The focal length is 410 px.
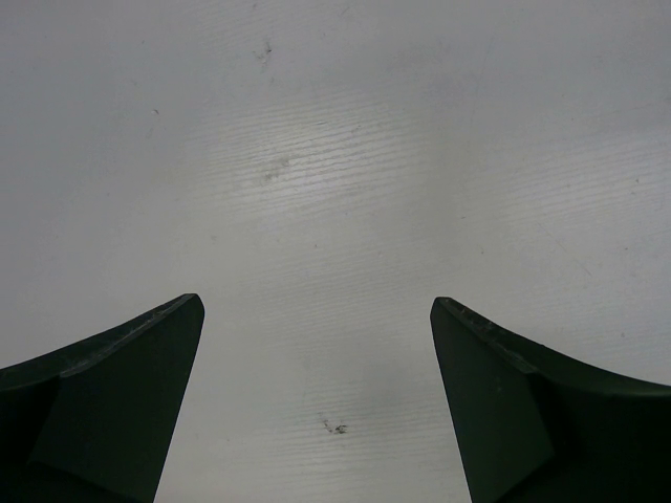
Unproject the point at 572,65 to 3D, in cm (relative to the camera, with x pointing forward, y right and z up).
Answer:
(26.3, 15.7, 12.5)

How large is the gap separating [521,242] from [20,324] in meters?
0.39

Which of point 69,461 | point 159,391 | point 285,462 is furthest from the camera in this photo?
point 285,462

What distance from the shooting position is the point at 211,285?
0.989ft

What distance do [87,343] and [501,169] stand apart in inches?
10.08

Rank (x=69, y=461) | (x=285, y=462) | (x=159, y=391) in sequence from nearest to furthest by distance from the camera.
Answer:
(x=69, y=461) → (x=159, y=391) → (x=285, y=462)

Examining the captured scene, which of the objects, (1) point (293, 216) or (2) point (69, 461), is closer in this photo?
(2) point (69, 461)

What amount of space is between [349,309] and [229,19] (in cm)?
22.8

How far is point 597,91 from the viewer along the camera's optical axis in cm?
26.1

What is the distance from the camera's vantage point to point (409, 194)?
0.28 meters

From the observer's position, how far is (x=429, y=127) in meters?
0.28

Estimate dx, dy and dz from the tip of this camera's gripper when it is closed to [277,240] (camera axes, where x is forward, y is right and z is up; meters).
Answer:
(0.144, -0.033, 0.029)

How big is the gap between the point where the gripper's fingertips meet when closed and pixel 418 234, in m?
0.15

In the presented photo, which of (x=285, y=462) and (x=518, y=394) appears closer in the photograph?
(x=518, y=394)

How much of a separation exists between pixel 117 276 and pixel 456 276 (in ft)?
0.82

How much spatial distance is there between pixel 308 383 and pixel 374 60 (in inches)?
9.09

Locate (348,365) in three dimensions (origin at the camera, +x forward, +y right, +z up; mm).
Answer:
(288, 12, -75)

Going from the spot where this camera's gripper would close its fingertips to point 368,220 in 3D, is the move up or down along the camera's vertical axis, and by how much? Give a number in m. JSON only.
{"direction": "up", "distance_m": 0.043}

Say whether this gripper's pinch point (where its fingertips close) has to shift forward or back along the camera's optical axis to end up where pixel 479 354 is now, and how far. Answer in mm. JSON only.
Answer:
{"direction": "back", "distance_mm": 47}

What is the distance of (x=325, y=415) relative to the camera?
0.29m

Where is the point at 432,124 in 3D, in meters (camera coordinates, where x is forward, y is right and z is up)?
(0.276, 0.068, 0.091)

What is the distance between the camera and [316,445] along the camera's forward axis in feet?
0.96

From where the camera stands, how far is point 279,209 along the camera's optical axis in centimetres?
29.3

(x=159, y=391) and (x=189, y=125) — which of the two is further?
(x=189, y=125)

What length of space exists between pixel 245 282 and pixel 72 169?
6.54 inches

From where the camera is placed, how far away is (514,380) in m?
0.08

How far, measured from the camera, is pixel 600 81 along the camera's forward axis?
10.25 inches
